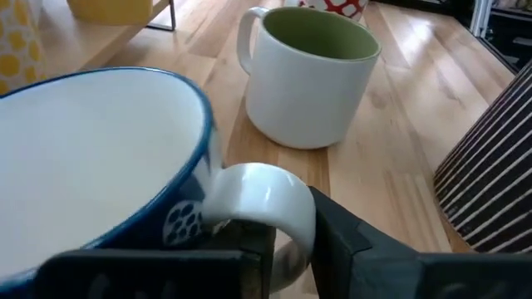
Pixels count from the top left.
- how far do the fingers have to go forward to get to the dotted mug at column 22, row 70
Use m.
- 0.060 meters
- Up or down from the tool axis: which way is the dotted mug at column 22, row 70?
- Up
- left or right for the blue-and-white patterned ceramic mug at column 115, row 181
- Left
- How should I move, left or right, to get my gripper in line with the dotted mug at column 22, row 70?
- Left
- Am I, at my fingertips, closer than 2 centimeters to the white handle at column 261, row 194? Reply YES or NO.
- NO
